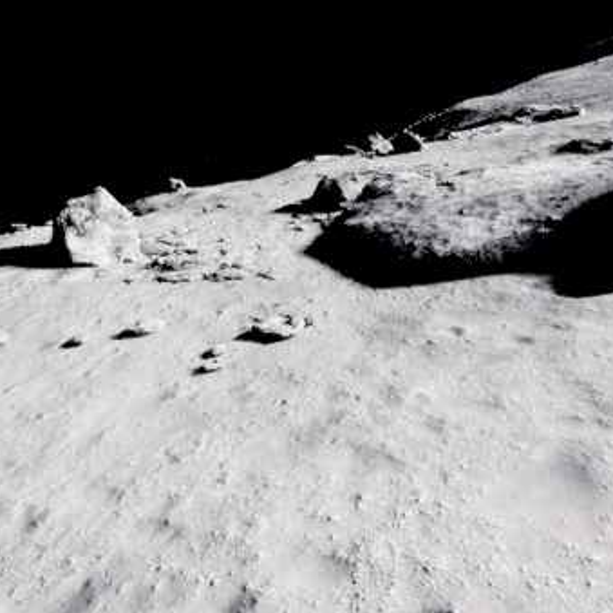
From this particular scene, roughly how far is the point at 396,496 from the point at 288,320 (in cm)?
870

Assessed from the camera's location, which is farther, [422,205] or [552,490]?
[422,205]

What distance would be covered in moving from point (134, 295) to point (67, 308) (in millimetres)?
2103

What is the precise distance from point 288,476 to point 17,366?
9.81 m

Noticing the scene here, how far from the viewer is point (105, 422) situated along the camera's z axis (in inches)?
467

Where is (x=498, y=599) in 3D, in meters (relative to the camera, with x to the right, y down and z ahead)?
(1.77, 2.65, 5.43)

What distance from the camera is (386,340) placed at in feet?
45.1

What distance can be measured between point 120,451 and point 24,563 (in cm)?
273

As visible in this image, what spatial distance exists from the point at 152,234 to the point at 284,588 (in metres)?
23.9

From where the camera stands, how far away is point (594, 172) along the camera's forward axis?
21139 mm

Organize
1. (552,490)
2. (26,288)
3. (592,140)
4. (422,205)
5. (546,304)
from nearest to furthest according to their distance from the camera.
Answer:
(552,490), (546,304), (26,288), (422,205), (592,140)

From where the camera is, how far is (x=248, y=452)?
948cm

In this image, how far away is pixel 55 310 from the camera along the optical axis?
19.5 meters

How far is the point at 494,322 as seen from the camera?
1366 cm

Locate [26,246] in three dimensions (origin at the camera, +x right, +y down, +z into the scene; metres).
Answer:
(-12.84, -2.87, 27.58)

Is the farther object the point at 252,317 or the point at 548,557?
the point at 252,317

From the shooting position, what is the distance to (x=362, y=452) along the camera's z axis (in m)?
8.71

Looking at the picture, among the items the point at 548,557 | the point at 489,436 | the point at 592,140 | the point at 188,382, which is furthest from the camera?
the point at 592,140

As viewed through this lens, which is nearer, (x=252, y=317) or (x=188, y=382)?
(x=188, y=382)

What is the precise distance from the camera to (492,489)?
23.3 feet

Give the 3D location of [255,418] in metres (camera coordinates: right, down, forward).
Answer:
(-0.87, 1.97, 10.71)

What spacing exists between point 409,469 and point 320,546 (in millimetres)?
1798

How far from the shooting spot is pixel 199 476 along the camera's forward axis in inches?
357
